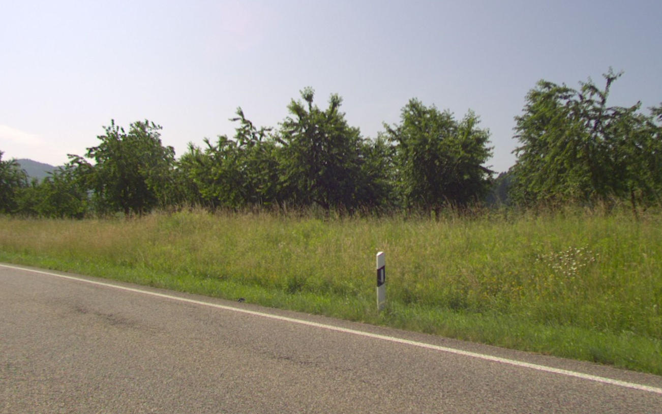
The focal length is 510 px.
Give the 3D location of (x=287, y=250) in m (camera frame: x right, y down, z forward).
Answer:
(-1.10, 1.08, 12.77)

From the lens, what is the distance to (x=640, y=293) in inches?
279

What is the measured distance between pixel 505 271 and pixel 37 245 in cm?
1947

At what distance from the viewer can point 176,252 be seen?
15.1 meters

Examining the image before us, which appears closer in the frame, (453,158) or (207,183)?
(453,158)

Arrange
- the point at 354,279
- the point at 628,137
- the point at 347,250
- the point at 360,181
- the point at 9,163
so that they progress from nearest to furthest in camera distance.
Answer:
the point at 354,279 → the point at 347,250 → the point at 628,137 → the point at 360,181 → the point at 9,163

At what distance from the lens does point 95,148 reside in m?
38.1

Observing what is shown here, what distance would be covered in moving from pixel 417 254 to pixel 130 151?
32.3 m

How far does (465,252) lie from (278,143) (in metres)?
16.0

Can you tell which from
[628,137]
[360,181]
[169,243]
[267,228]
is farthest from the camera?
[360,181]

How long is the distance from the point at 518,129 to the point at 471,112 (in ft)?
27.9

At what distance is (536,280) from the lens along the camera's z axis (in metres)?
8.40

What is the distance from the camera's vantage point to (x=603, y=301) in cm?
708

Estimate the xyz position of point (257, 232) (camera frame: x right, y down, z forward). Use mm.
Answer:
(-2223, 750, 15272)

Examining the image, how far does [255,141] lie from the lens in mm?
29934

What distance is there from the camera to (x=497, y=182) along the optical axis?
23.2 meters

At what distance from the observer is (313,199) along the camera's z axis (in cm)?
2685

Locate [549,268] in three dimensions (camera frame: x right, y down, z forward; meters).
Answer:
(3.71, 1.02, 8.57)

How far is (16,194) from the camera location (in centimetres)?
5051

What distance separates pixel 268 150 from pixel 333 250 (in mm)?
17893

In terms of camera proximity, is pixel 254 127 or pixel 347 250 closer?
pixel 347 250

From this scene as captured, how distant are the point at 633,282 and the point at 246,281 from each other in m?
7.60

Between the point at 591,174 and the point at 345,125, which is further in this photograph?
the point at 345,125
